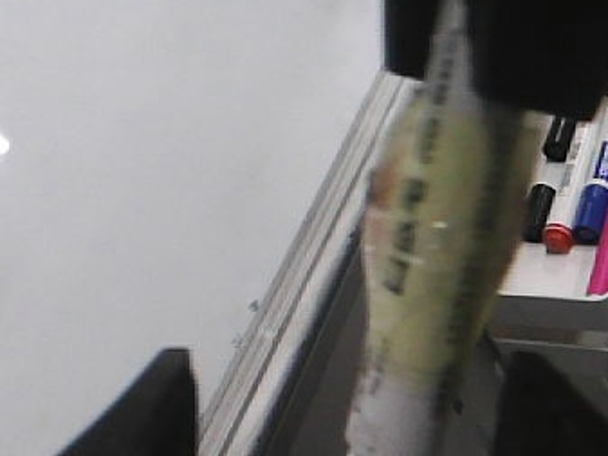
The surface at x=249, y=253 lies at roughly 30.4 centimetres from the camera.
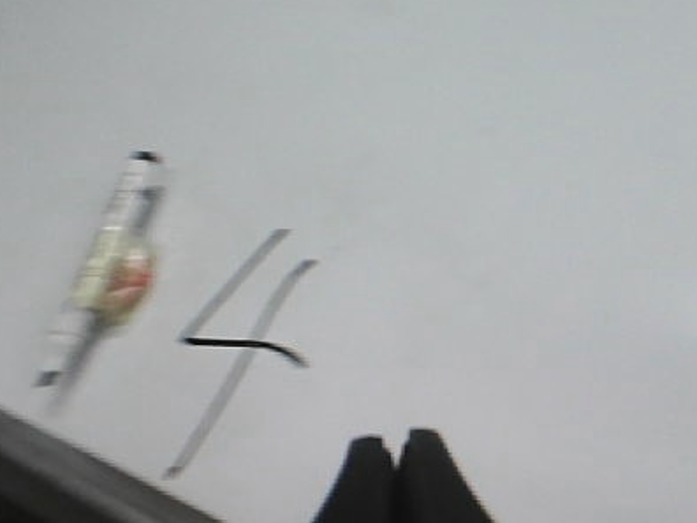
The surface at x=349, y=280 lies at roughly 39.4 centimetres from the camera.
